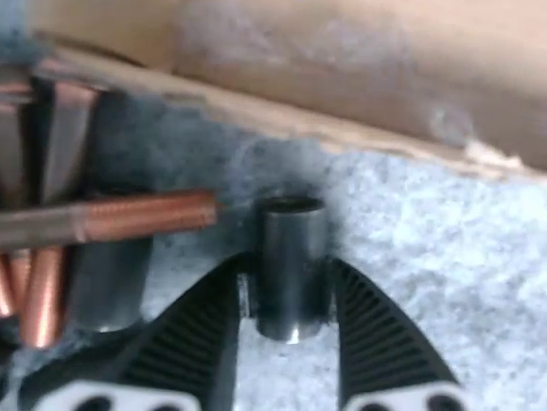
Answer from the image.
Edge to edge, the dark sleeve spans 20 millimeters.
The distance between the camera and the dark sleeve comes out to 106 millimeters.
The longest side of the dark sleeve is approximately 38 millimeters.
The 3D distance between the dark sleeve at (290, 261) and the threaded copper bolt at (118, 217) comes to 41 millimeters.
